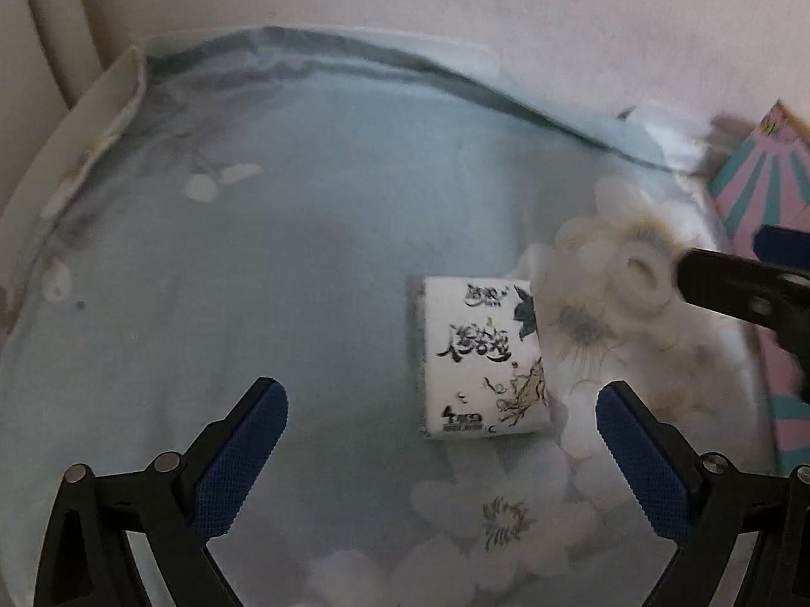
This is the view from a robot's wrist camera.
Check whether the width of the white packet is under 80 millimetres.

Yes

Distance of the floral cloth at column 197, row 279 relative to the white packet at column 481, row 358?

Approx. 120 millimetres

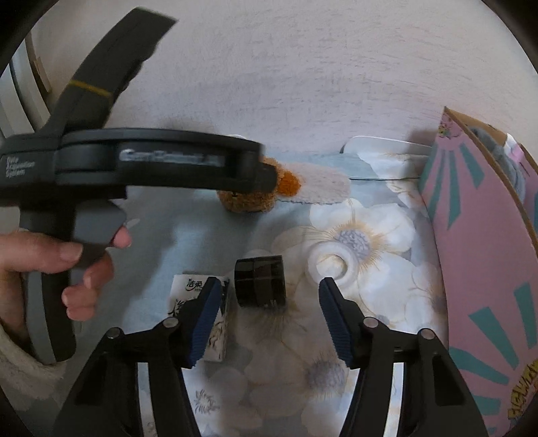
Check whether the width of the black faceted cylinder is under 80 millimetres.

Yes

